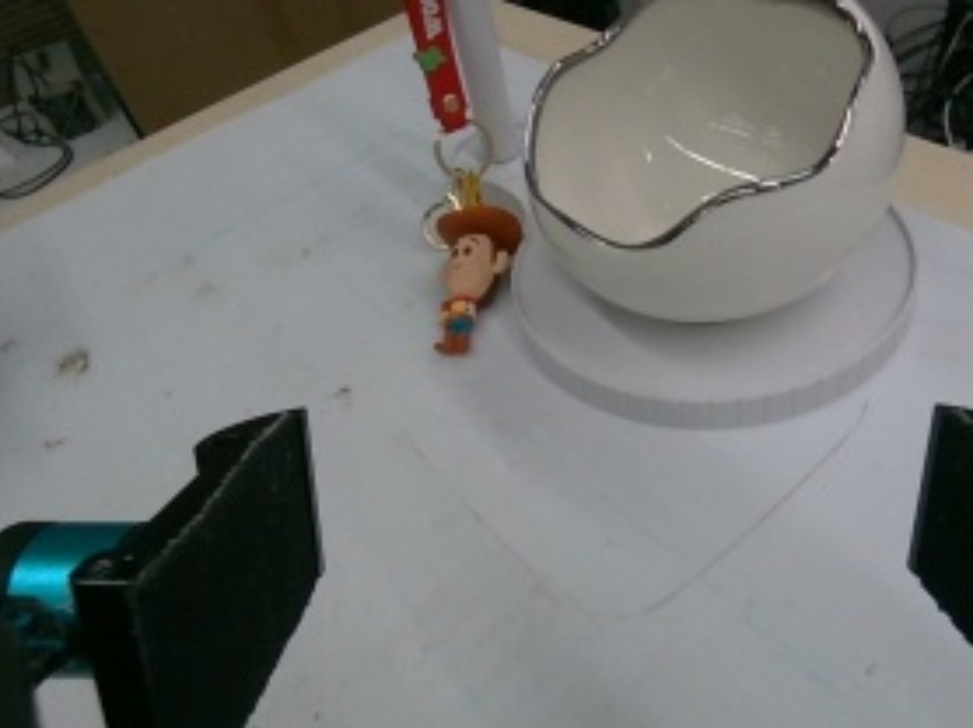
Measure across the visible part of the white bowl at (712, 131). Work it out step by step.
Actual size: about 12.9 cm
Edge pixels: (526, 161), (897, 161)
Size in pixels = 897 - 526 = 371 px
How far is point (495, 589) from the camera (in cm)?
25.2
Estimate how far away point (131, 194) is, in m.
0.486
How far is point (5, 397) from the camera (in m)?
0.371
